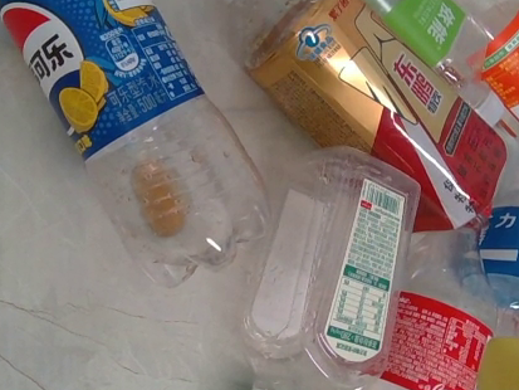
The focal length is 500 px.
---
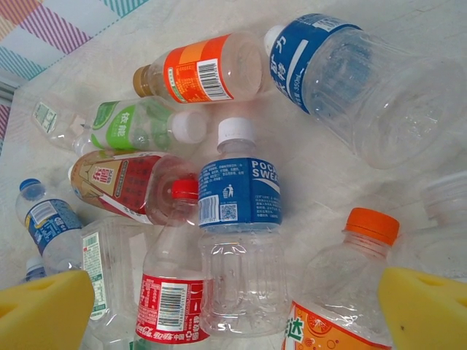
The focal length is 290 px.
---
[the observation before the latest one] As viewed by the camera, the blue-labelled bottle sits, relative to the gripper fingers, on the left.
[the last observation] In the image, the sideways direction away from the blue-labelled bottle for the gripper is right.
